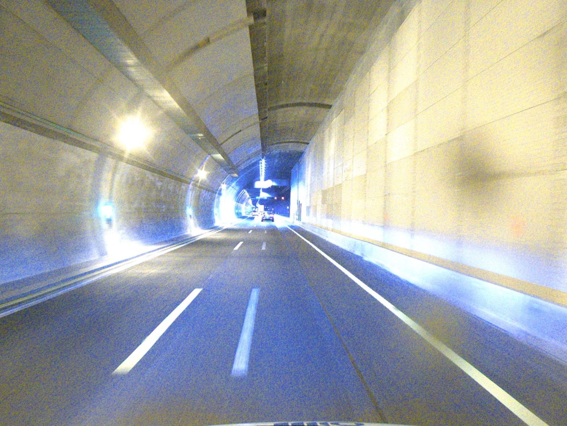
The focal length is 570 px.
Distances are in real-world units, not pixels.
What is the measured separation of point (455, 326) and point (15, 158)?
934 centimetres

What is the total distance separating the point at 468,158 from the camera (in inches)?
455

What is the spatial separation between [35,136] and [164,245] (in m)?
12.2

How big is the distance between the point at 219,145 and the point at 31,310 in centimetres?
2860

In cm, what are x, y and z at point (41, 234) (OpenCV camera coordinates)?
(-563, 48, 1336)

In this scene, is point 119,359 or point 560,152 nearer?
point 119,359

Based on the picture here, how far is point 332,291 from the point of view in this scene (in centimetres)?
1129

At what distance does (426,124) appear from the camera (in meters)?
14.9

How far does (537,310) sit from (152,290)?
7070 millimetres

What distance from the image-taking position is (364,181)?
971 inches

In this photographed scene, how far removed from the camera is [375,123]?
72.7 ft

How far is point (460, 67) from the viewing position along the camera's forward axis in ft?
40.3

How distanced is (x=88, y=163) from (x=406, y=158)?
9336mm

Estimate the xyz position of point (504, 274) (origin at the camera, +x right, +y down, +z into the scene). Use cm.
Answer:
(376, 100, 971)

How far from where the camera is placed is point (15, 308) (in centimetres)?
899

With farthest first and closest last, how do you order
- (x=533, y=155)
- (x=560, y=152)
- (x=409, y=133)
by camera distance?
(x=409, y=133), (x=533, y=155), (x=560, y=152)

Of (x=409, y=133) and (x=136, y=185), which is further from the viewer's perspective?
(x=136, y=185)

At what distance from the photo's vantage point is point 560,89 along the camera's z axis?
26.0 feet

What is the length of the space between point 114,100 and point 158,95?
2085 millimetres

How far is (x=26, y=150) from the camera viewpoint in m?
12.4

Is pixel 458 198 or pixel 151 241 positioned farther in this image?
pixel 151 241

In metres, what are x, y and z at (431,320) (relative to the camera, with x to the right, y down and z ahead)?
(2.14, 1.48, 8.26)

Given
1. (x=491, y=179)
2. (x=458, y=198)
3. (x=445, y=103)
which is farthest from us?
(x=445, y=103)
